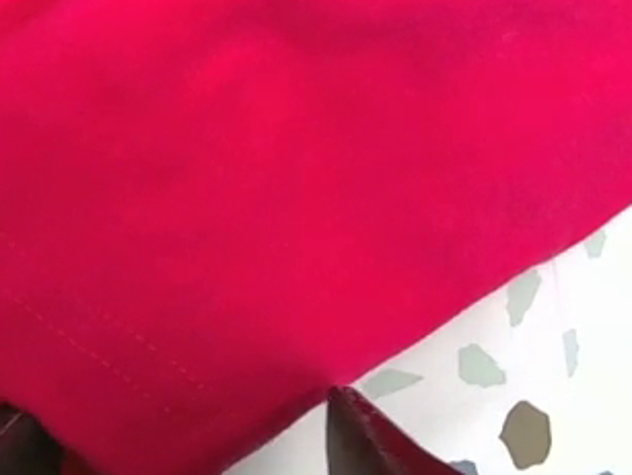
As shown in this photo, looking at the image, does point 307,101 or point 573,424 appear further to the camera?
point 573,424

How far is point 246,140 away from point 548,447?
11.8 cm

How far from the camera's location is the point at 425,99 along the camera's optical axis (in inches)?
6.49

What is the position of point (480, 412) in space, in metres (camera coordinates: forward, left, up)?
(0.201, -0.040, -0.043)

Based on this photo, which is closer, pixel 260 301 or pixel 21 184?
pixel 21 184

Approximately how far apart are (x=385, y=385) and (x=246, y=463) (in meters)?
0.037

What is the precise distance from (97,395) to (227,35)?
0.070 m

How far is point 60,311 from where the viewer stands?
0.143 m

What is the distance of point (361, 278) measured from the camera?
16.6 centimetres

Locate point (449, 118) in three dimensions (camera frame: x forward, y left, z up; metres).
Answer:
(0.167, -0.027, 0.024)

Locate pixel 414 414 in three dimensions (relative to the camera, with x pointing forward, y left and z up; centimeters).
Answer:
(19.3, -2.3, -4.2)

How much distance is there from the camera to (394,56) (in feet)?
0.524

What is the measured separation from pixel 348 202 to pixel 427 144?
20 millimetres

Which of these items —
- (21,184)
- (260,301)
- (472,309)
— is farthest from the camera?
(472,309)

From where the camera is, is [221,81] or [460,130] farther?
[460,130]

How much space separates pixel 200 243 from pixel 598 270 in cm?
10.9

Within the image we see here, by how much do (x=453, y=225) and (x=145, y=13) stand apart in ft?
0.250

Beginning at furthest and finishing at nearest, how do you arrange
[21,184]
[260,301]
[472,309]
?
[472,309] → [260,301] → [21,184]

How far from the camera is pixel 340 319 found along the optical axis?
0.165m

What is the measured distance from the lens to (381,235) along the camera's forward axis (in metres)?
0.167

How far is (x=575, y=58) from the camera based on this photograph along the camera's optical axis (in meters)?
0.175

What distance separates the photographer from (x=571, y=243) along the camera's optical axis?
0.191 meters

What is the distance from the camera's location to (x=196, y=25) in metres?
0.142
